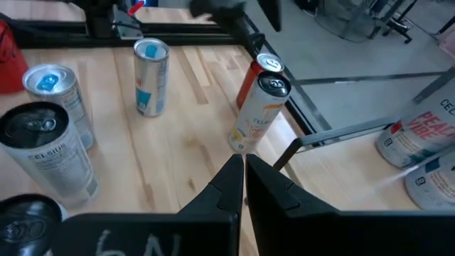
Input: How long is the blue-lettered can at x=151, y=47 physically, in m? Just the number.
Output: 0.137
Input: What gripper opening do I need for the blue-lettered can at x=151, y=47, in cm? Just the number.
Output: 5.0
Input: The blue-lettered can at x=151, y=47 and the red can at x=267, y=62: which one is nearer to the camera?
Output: blue-lettered can
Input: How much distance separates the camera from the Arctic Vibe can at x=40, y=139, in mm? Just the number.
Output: 202
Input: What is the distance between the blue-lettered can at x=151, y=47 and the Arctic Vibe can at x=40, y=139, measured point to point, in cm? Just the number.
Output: 20.4
